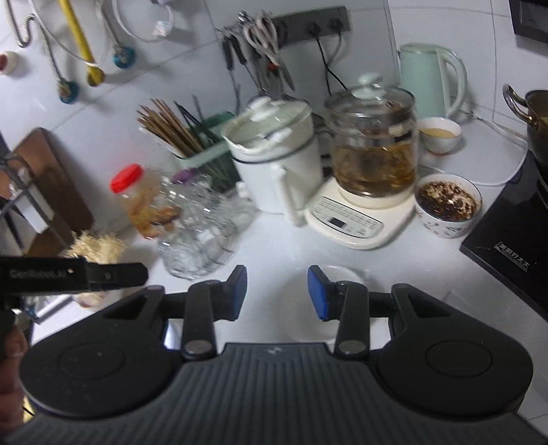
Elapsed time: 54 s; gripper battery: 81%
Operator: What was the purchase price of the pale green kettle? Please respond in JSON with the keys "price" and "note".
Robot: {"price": null, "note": "The purchase price cannot be determined from the photo."}
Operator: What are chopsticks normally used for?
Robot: Chopsticks are normally used for picking up and eating food.
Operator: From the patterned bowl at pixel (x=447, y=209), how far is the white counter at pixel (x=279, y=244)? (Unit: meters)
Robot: 0.318
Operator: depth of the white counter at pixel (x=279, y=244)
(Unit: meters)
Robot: 0.477
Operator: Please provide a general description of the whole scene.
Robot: The photo shows a white kitchen counter holding several containers, bowls, glassware and kitchen appliances, with white tiles behind it. Utensils hang on the wall or stand in a holder, and there is a black cooking surface on the right. Black gripper parts are visible in the foreground.
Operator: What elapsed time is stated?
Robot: The stated elapsed time is 54 s.
